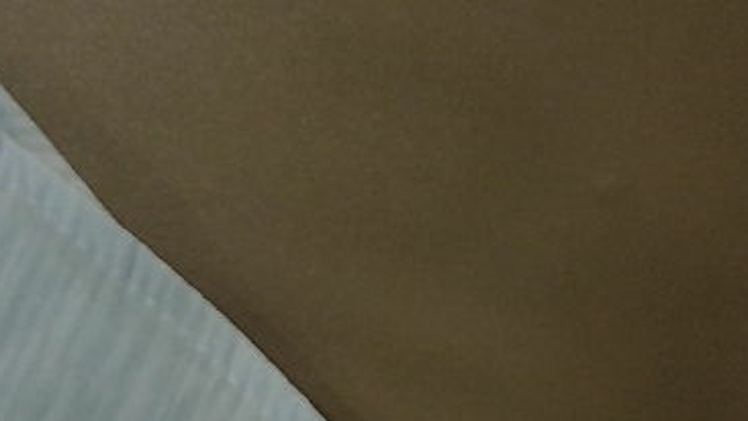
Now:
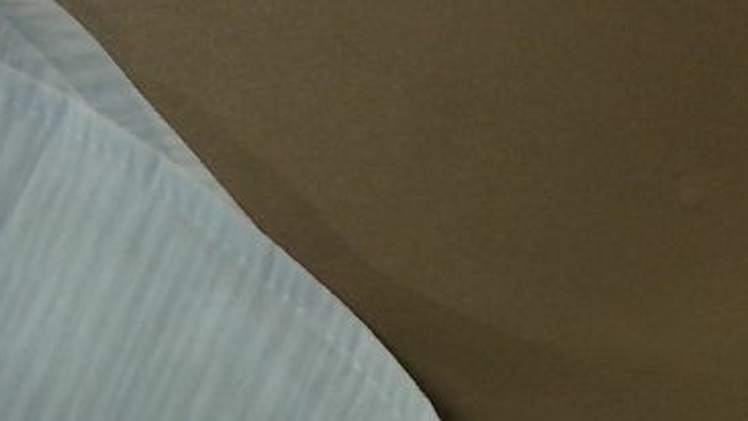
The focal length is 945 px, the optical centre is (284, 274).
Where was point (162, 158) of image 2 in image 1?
[7, 141]
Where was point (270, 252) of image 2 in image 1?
[133, 250]
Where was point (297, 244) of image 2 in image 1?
[164, 240]
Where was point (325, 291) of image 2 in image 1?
[195, 293]
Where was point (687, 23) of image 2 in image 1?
out of view
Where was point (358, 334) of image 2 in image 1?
[234, 343]
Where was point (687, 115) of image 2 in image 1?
[599, 94]
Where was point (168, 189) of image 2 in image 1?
[14, 176]
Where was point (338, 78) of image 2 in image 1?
[211, 52]
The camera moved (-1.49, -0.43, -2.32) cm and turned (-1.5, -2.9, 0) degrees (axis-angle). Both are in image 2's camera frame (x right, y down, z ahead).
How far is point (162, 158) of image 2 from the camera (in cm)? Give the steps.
Same point in image 1: (7, 141)
Lens distortion: small
Corrected for the turn = (7, 141) rotated by (1.5, 2.9, 0) degrees = (57, 118)
Parallax in x = 57 - 162 = -105 px
Pixels from centre = 57 - 284 = -227 px
Depth = (focal length * move right - pixels from centre * move ahead) / parallax = (945 * (-1.49) - (-227) * (-2.32)) / (-105) = (-1408.05 - 526.64) / (-105) = -1934.69 / (-105) = 18.4 cm
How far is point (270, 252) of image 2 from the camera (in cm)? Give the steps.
Same point in image 1: (133, 250)
Lens distortion: small
Corrected for the turn = (133, 250) rotated by (1.5, 2.9, 0) degrees = (182, 225)
Parallax in x = 182 - 270 = -88 px
Pixels from centre = 182 - 284 = -102 px
Depth = (focal length * move right - pixels from centre * move ahead) / parallax = (945 * (-1.49) - (-102) * (-2.32)) / (-88) = (-1408.05 - 236.64) / (-88) = -1644.69 / (-88) = 18.7 cm
